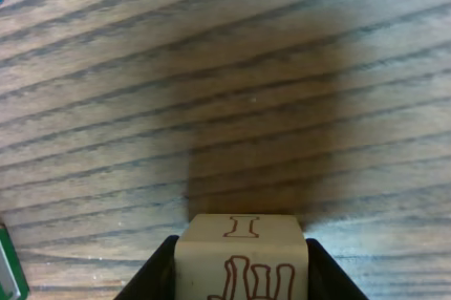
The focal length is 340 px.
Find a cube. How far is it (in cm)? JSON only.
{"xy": [240, 252], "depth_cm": 8.0}
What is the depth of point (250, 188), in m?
0.10
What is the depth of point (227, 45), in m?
0.09
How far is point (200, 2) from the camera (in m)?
0.09
